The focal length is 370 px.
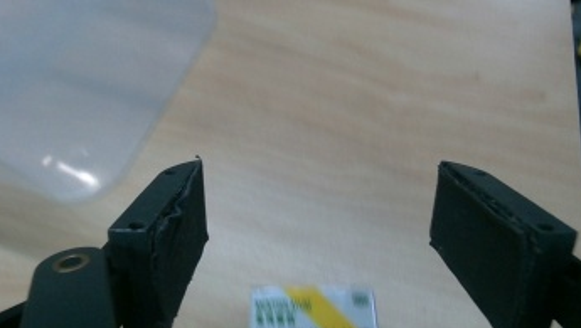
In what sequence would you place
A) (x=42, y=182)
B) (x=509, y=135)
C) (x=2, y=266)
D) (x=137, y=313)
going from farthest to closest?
(x=509, y=135) > (x=42, y=182) > (x=2, y=266) > (x=137, y=313)

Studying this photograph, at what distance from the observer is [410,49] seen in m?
0.251

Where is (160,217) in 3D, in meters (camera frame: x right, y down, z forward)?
(-0.025, 0.011, 0.072)

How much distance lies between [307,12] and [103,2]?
0.487ft

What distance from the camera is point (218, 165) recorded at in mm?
203

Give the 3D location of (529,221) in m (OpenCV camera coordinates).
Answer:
(0.045, 0.011, 0.068)

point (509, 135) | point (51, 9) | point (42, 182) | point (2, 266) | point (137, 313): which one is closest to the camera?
point (137, 313)

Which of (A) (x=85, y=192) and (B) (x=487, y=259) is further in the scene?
(A) (x=85, y=192)

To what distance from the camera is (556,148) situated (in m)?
0.218

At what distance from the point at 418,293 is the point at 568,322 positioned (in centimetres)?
11.7

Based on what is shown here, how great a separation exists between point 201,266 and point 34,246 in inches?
3.30

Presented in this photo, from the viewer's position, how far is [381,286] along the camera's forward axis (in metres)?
0.176

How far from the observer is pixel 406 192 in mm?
200

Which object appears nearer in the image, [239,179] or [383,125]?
[239,179]

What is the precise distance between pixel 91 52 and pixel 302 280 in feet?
0.652

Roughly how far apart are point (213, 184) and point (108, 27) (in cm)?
14.5

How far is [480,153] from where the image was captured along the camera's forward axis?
0.213m

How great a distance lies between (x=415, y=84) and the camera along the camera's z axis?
9.29 inches

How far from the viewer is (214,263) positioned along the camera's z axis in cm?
17.8

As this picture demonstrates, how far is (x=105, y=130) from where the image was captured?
21.2 cm

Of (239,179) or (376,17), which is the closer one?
(239,179)

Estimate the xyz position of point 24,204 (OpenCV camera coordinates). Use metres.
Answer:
(-0.139, 0.021, 0.189)
